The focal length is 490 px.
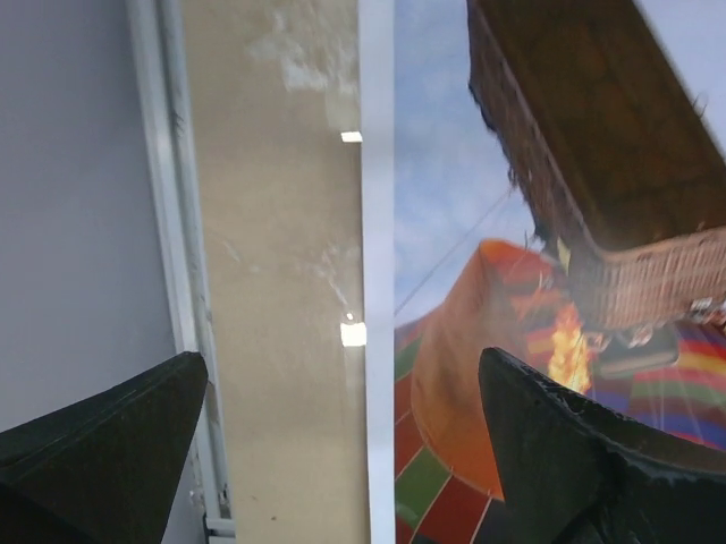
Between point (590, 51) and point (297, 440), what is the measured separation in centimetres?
27.0

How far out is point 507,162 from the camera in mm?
244

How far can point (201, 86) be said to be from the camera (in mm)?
247

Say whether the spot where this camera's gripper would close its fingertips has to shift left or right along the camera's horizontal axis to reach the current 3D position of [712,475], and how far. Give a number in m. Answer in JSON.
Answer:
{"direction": "right", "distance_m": 0.044}

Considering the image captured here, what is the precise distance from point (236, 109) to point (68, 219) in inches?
3.98

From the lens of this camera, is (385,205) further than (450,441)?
No

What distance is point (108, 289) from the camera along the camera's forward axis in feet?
0.911

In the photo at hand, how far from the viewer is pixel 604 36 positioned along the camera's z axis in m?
0.223

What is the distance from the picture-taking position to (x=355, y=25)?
23.2 centimetres

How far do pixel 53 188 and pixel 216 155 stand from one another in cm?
7.8

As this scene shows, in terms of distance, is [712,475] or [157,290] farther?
[157,290]

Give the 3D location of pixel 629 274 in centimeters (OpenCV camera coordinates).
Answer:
(14.1, 0.2, 25.6)

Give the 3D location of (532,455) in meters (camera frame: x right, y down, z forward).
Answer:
(0.036, 0.039, 0.103)

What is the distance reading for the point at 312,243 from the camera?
0.267 m

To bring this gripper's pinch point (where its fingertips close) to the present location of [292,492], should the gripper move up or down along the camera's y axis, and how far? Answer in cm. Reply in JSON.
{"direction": "down", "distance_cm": 12.0}

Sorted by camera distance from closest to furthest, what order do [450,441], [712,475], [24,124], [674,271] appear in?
[712,475] → [24,124] → [674,271] → [450,441]

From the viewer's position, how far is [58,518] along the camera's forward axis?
76 millimetres

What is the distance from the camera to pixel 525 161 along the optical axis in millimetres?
243

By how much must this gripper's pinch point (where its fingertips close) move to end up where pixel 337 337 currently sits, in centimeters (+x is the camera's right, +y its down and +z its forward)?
(-0.9, 1.1, 13.6)

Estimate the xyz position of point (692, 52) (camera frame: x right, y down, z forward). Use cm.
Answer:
(15.2, -10.1, 22.1)

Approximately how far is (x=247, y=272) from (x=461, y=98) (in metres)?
0.146

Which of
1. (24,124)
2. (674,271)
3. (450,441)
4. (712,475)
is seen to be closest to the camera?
(712,475)

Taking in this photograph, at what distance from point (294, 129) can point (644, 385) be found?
0.791 feet

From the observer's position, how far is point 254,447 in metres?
0.313

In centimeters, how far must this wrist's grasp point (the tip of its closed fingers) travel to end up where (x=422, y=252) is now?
12.6

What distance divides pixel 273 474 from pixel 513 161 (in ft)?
0.797
